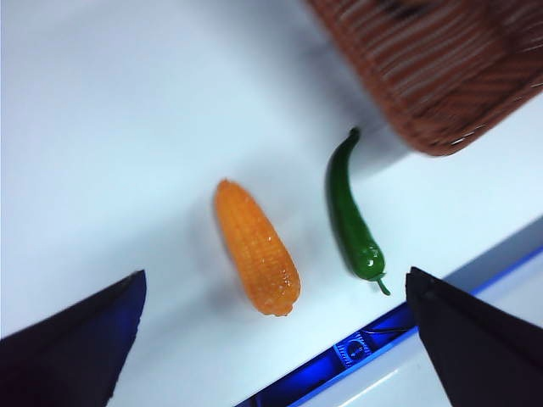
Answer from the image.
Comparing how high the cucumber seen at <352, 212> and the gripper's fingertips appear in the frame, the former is higher.
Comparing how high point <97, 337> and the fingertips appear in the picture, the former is lower.
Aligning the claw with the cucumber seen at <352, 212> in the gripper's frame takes 7.0 cm to the right and 6.2 cm down.
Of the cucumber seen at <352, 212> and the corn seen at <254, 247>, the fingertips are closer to the corn.
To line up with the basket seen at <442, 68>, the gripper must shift right.
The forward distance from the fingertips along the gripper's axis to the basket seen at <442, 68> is 30.9 cm.
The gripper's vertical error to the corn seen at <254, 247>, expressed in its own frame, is 7.6 cm down.
